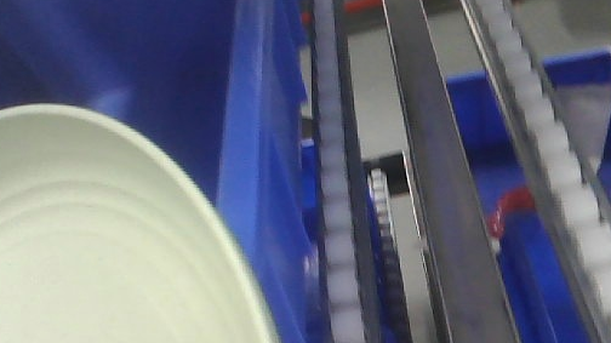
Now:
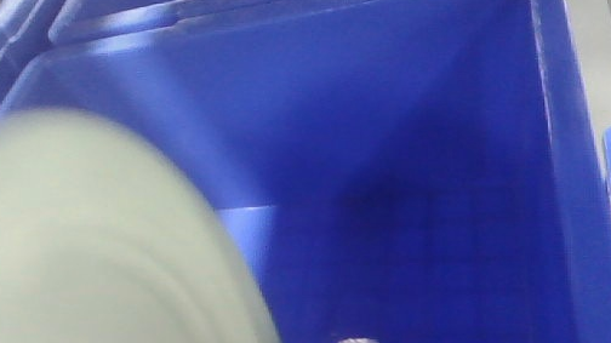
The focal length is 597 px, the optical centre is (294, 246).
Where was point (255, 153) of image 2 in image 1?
[104, 35]
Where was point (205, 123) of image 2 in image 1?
[62, 10]
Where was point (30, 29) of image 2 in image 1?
out of view
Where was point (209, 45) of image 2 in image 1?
out of view
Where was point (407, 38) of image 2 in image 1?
out of view
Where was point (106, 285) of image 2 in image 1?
out of view
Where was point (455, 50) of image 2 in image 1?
out of view
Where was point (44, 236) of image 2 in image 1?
out of view
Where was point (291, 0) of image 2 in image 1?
out of view
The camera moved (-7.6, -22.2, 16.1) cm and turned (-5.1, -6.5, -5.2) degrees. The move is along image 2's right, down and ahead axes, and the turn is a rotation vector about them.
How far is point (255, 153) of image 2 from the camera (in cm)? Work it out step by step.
Match in image 1: (104, 35)
Lens distortion: small
Without the rotation = (104, 35) rotated by (5.1, 6.5, 5.2) degrees = (193, -34)
Disparity in y = -34 - 153 = -187 px
Pixels from centre = -34 - 246 = -280 px
Depth = (focal length · move down - pixels from centre · move ahead) / disparity = (597 · (-22.2) - (-280) · 16.1) / (-187) = (-13253.4 - (-4508)) / (-187) = -8745.4 / (-187) = 46.8 cm
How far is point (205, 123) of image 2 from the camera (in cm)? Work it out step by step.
Match in image 1: (62, 10)
Lens distortion: small
Without the rotation = (62, 10) rotated by (5.1, 6.5, 5.2) degrees = (154, -62)
Disparity in y = -62 - 123 = -185 px
Pixels from centre = -62 - 246 = -308 px
Depth = (focal length · move down - pixels from centre · move ahead) / disparity = (597 · (-22.2) - (-308) · 16.1) / (-185) = (-13253.4 - (-4958.8)) / (-185) = -8294.6 / (-185) = 44.8 cm
